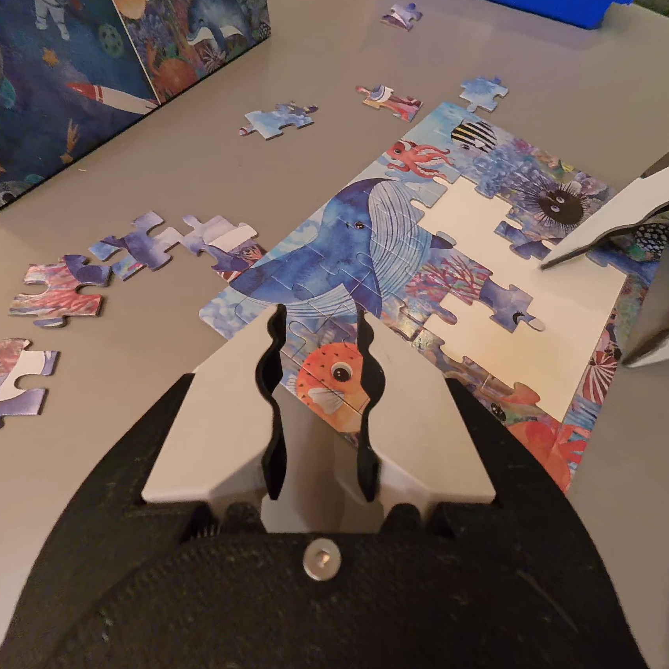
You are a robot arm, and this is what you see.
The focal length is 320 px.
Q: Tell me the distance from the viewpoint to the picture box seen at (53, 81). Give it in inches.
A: 7.8 in
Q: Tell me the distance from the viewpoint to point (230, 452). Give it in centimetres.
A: 7.0 cm
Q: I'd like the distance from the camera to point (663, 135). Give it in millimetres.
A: 315 mm
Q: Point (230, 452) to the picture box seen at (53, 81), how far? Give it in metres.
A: 0.269 m
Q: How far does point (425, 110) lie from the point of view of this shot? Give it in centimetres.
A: 29.7 cm
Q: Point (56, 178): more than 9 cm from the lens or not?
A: yes
